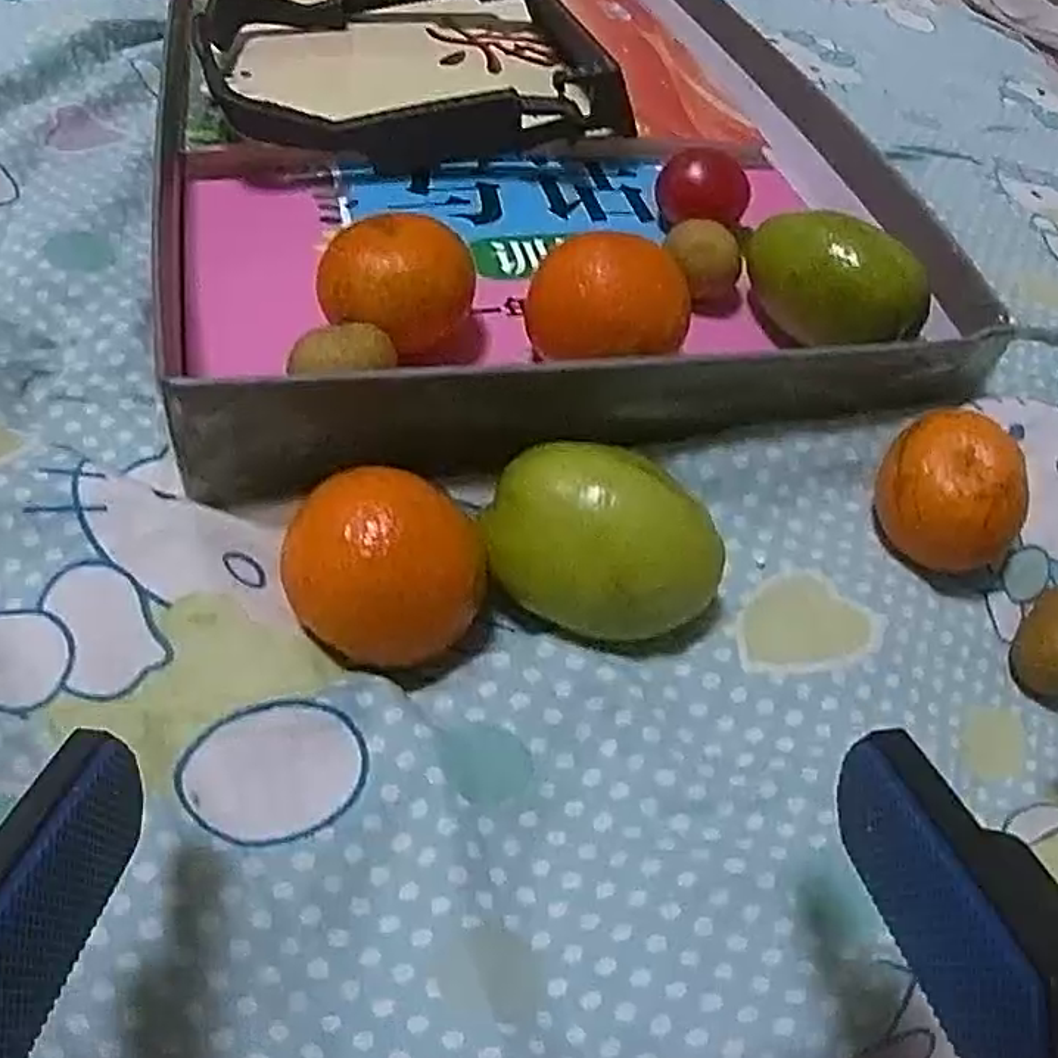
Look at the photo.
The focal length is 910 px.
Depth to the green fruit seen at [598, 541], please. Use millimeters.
174 millimeters
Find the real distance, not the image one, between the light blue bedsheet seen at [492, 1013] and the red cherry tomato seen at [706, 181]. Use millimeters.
230 millimeters
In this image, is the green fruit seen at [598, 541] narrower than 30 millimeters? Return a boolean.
false
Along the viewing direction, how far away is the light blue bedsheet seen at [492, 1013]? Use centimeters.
13.2 centimeters
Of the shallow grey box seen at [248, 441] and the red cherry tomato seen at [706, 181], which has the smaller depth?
the shallow grey box
